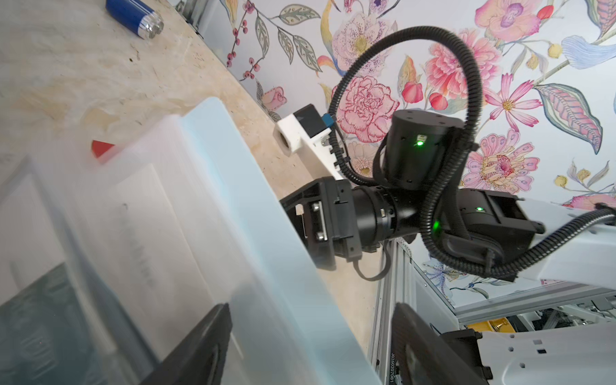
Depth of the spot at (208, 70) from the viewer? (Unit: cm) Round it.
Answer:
Around 46 centimetres
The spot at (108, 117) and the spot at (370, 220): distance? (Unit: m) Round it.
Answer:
Around 0.33 metres
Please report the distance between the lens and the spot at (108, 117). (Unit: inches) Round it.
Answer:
Around 11 inches
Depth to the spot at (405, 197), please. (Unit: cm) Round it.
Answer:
Around 23 centimetres
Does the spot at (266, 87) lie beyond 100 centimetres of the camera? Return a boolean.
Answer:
False
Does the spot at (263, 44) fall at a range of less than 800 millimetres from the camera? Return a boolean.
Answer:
True
